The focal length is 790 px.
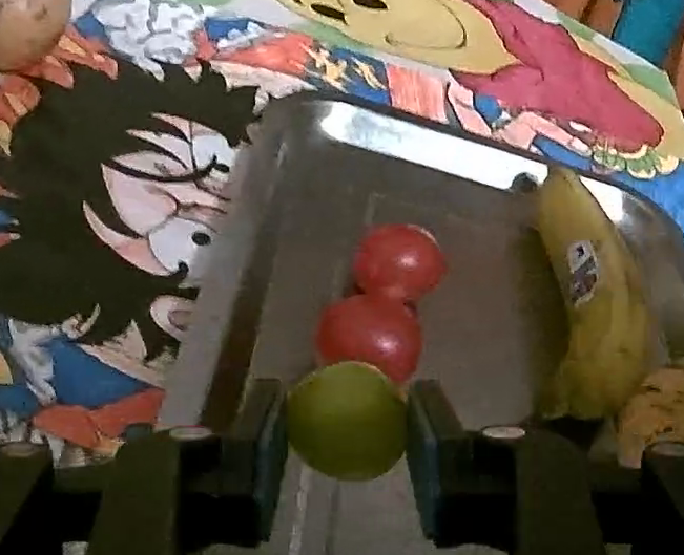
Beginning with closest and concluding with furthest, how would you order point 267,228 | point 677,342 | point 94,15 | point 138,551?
point 138,551 → point 267,228 → point 677,342 → point 94,15

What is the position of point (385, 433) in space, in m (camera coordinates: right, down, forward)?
(0.008, 0.030, 0.145)

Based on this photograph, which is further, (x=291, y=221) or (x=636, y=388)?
(x=291, y=221)

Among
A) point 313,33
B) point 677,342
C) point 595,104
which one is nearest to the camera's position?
point 677,342

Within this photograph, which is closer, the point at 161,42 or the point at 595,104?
the point at 161,42

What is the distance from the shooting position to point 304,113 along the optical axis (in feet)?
1.12

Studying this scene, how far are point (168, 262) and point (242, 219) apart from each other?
0.03 meters

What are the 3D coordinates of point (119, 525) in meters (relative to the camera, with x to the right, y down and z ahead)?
(-0.024, 0.028, 0.081)

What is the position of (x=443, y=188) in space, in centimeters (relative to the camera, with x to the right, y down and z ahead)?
(4.6, -4.0, 34.9)

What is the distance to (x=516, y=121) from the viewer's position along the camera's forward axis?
39.2 cm

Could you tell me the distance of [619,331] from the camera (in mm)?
262

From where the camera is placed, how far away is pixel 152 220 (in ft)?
0.90

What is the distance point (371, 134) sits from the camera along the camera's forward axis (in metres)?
0.35

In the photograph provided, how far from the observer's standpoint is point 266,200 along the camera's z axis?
0.29 m

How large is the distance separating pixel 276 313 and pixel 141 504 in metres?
0.18

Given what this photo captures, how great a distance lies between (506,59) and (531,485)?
0.43 meters

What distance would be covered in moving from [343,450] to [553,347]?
0.17m

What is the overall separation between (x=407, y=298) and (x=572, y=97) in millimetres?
254

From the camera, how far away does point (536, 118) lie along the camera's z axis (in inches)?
15.59

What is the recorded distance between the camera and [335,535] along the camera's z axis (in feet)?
0.68

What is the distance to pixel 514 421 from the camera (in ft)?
0.85

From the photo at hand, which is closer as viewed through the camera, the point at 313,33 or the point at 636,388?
the point at 636,388

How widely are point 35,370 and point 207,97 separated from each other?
0.582 ft
